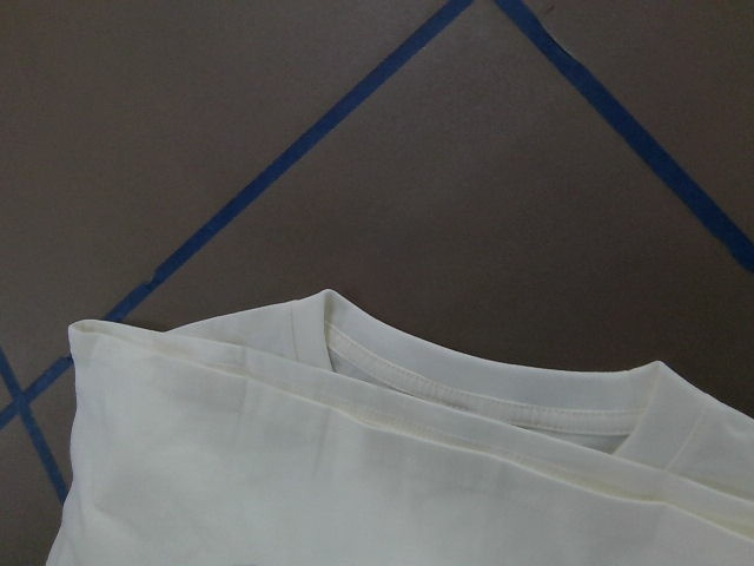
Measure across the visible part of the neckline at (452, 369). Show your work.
True size: about 20.0 cm
Endpoints: (294, 335), (697, 422)
Apparent size = sqrt((697 - 294)^2 + (422 - 335)^2) = 412 px
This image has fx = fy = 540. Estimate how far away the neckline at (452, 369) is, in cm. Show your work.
Depth = focal length * true size / apparent size = 540 * 20.0 / 412 = 26.2 cm
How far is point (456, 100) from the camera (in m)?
0.289
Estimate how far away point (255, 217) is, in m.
0.321
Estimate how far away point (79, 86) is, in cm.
37.6
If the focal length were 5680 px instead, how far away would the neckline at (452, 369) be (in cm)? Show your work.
Depth = focal length * true size / apparent size = 5680 * 20.0 / 412 = 275.7 cm
